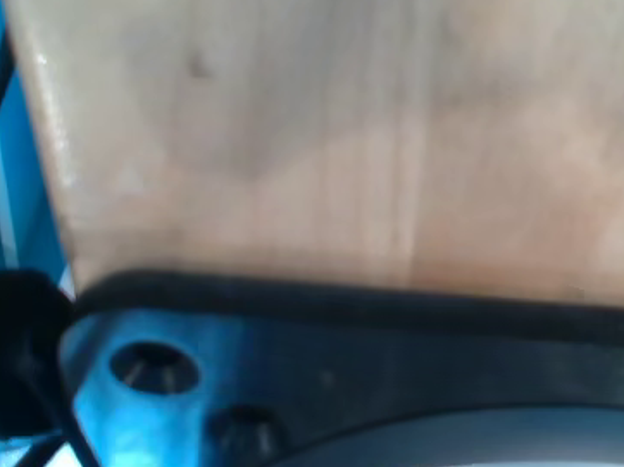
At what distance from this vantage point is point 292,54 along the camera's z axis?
110 mm

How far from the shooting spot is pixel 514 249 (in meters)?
0.13

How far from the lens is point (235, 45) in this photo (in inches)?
4.32

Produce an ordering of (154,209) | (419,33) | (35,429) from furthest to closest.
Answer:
(35,429), (154,209), (419,33)

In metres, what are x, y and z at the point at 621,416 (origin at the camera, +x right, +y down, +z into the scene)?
(0.041, 0.024, 0.136)

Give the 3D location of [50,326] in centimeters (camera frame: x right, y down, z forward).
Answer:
(-3.7, 1.3, 15.1)

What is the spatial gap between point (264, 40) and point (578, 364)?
58mm

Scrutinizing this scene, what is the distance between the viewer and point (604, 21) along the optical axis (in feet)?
0.34

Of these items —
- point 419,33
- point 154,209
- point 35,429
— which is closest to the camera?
point 419,33

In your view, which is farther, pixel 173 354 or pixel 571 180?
pixel 173 354

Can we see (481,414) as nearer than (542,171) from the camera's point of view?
No

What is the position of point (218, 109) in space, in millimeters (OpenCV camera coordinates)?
(-10, -14, 116)

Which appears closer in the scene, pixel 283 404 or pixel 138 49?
pixel 138 49

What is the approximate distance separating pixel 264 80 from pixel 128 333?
0.04 metres

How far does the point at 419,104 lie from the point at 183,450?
69 millimetres

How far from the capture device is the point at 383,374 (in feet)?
0.45

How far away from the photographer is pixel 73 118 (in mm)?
118

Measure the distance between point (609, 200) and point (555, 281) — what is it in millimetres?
15

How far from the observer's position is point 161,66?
0.11 m

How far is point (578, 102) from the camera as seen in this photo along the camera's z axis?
0.363 ft

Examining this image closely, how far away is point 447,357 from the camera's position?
0.13m

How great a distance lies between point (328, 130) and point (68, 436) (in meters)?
0.06
